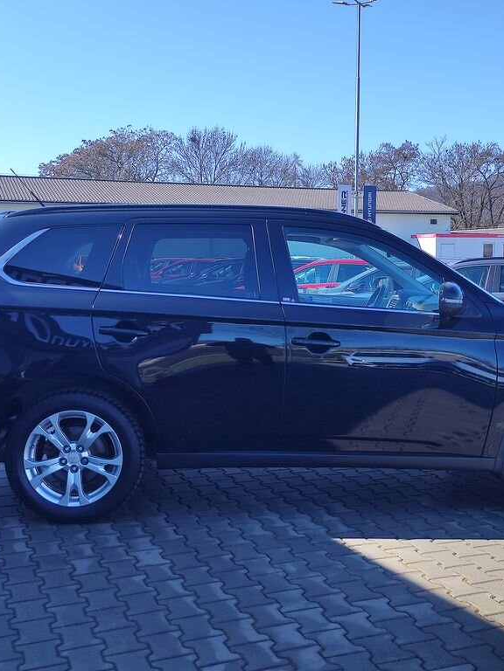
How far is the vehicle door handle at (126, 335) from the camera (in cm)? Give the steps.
Edges: (98, 331), (147, 336)
Real size ~ 24.4 cm
Apparent size = sqrt((147 - 98)**2 + (336 - 331)**2) = 49 px
Focal length ~ 600 px
Distance from the camera = focal length * real size / apparent size = 600 * 24.4 / 49 = 298.8 cm
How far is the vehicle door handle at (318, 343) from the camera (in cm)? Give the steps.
Edges: (291, 343), (340, 343)
Real size ~ 24.8 cm
Apparent size = 340 - 291 = 49 px
Distance from the camera = focal length * real size / apparent size = 600 * 24.8 / 49 = 303.7 cm
